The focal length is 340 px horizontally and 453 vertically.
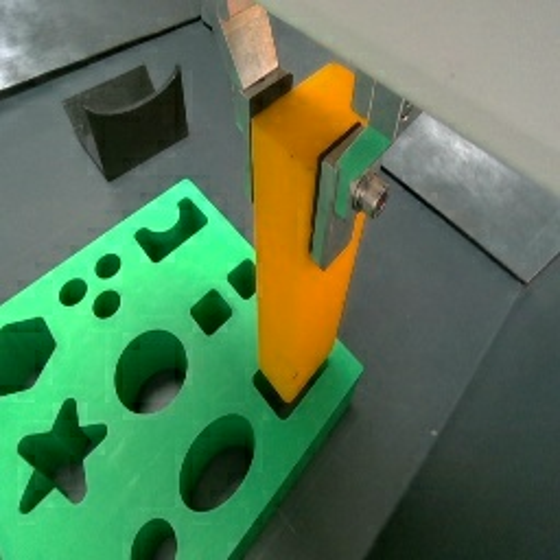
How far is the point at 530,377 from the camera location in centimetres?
24.1

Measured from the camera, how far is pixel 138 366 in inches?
11.17

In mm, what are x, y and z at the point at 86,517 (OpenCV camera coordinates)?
(-114, 107, 207)

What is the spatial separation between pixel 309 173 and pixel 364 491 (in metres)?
0.222

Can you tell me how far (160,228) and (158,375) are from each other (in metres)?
0.102

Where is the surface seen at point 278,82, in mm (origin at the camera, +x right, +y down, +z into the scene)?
(2, -58, 131)

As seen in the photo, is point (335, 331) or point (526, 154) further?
point (335, 331)

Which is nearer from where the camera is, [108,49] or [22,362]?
[22,362]

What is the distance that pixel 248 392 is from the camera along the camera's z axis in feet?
0.820

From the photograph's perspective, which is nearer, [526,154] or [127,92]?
[526,154]

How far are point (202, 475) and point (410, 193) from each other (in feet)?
1.158

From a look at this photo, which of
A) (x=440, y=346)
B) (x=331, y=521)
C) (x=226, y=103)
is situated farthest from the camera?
(x=226, y=103)

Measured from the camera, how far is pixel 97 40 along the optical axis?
55.7 centimetres

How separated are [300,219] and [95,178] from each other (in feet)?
1.272

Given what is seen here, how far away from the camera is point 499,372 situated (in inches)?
11.13

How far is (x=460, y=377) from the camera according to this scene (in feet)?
1.049

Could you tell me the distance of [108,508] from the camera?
0.210 meters

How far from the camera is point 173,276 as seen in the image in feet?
0.974

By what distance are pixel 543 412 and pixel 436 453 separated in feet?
0.284

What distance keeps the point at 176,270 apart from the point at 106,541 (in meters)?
0.159

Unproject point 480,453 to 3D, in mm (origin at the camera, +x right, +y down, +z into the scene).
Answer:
(139, 87, 228)

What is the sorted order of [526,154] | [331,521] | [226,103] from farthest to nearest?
[226,103], [331,521], [526,154]

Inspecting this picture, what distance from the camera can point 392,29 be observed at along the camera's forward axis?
2.68 inches
